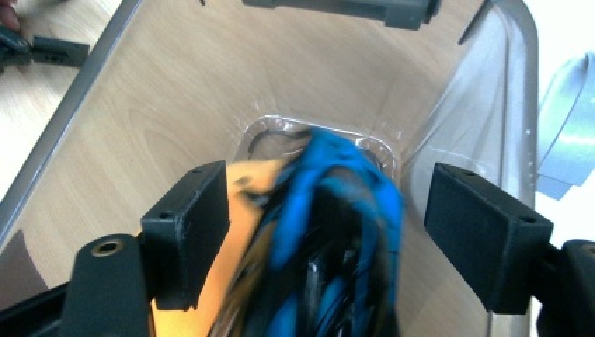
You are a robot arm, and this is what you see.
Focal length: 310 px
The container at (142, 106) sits 26.8 centimeters from the camera.
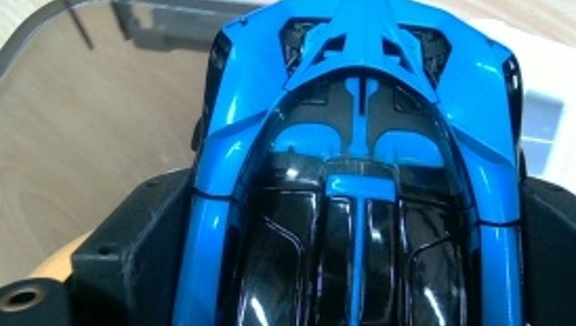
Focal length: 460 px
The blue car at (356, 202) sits 8.1 centimeters from the camera.
